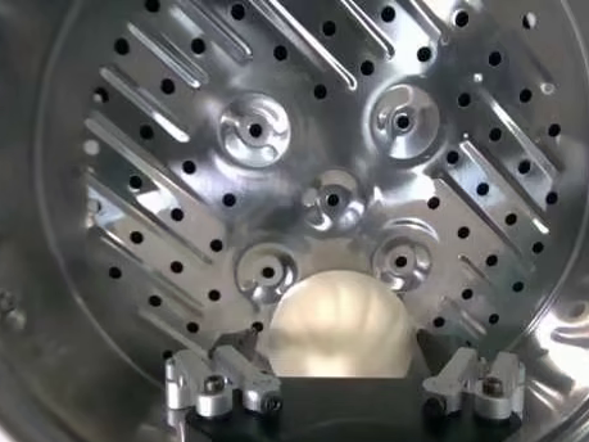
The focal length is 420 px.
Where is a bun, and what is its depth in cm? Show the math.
Position in the image: (334, 321)
Opposite edges: (270, 323), (411, 325)
Size in pixels = sqrt((411 - 270)**2 + (325 - 323)**2) = 141 px
True size ~ 7.9 cm
Distance = focal length * true size / size in pixels = 420 * 7.9 / 141 = 23.5 cm
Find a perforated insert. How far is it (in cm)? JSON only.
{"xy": [327, 193], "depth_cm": 21.4}
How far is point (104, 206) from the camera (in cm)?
20.8
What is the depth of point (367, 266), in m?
0.23
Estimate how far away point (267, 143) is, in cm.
20.4
